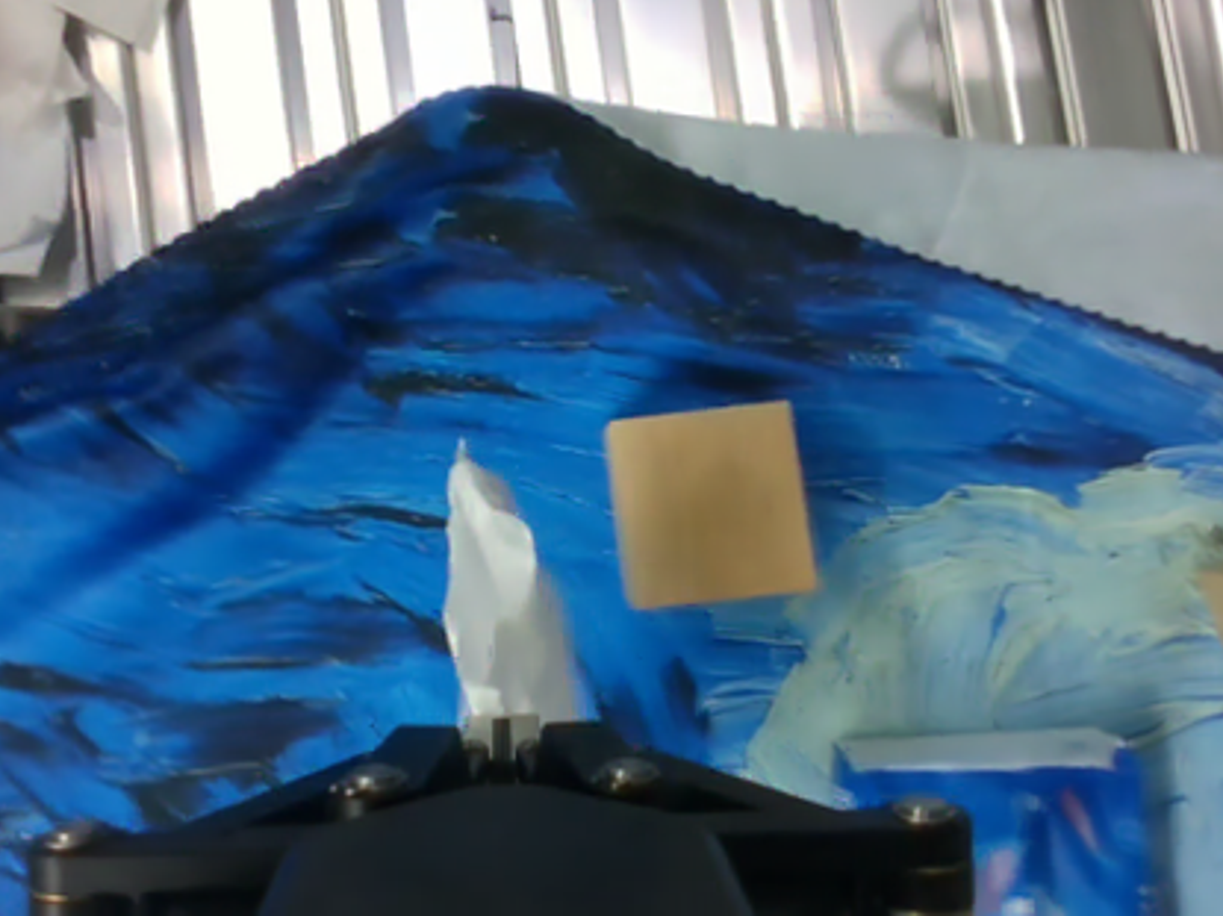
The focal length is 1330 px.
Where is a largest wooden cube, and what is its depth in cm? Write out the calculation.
Pixel: (711, 505)
Opposite edges: (699, 409), (722, 603)
Span in the image = √((722 - 699)² + (603 - 409)²) = 195 px
Physical span ≈ 6.0 cm
Distance from the camera = focal length × physical span / span in the image = 1330 × 6.0 / 195 = 40.9 cm
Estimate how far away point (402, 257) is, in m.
0.475
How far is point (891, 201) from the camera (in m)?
0.459
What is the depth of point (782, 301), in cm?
47.5
